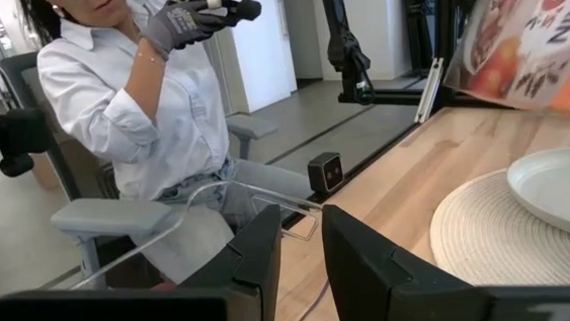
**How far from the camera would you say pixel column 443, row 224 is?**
approx. 37.3cm

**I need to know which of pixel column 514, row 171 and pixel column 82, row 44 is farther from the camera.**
pixel column 82, row 44

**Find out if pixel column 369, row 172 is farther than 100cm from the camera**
no

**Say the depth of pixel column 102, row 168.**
approx. 74.4cm

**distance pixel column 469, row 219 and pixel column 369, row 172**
approx. 18.8cm

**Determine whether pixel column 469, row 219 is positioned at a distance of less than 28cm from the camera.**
no

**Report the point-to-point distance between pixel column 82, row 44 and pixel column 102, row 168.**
approx. 27.8cm

